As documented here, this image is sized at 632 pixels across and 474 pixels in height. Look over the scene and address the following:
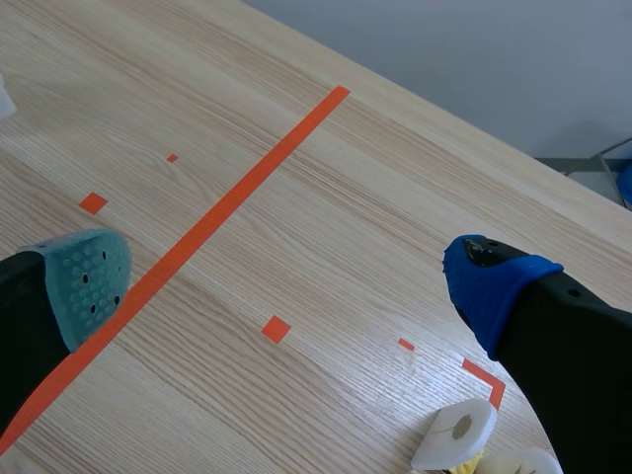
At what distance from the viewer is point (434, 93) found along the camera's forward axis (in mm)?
1171

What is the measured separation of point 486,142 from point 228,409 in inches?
17.66

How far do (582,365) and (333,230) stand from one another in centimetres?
33.7

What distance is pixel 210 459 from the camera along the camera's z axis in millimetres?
283

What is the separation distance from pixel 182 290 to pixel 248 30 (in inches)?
15.75

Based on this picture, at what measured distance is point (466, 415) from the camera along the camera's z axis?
27.2 cm

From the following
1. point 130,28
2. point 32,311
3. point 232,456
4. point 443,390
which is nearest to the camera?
point 32,311

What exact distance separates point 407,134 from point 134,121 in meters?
0.33

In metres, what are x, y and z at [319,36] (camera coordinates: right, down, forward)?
(-0.006, -0.503, 0.968)

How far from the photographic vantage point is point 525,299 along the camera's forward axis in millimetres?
85

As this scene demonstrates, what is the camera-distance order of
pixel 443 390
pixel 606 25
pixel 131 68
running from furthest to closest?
1. pixel 606 25
2. pixel 131 68
3. pixel 443 390

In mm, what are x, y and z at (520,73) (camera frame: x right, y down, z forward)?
(591, -481, 1134)

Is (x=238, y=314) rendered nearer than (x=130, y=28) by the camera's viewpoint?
Yes

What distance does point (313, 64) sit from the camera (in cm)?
53.5

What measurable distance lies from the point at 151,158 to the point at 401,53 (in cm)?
84.9

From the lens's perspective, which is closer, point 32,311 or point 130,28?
point 32,311

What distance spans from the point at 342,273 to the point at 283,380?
0.378 feet

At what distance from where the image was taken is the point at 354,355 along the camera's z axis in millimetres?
342

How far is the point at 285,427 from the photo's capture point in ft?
0.99

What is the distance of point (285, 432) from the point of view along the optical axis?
0.30 meters

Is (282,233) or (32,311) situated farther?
(282,233)

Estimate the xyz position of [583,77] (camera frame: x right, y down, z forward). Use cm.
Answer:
(80.1, -48.5, 116.9)

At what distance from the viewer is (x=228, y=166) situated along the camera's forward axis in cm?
42.1
